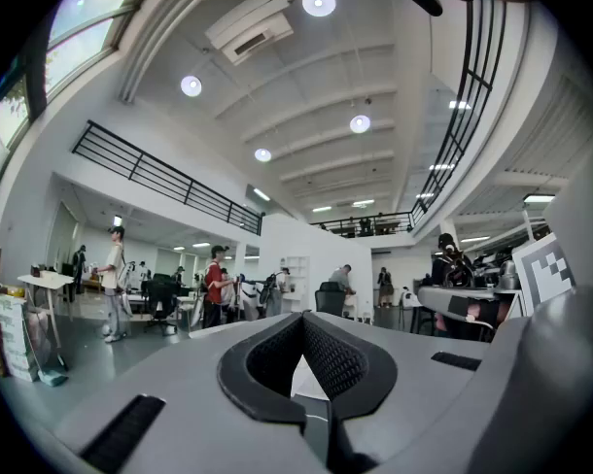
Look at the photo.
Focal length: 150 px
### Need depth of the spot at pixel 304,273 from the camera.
About 436.7 centimetres

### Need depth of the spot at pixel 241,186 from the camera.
About 515.2 centimetres

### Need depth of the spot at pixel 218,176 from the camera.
About 429.0 centimetres

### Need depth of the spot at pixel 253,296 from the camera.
About 387.4 centimetres

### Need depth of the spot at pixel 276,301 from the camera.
About 377.2 centimetres

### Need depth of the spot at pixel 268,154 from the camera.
About 430.7 centimetres

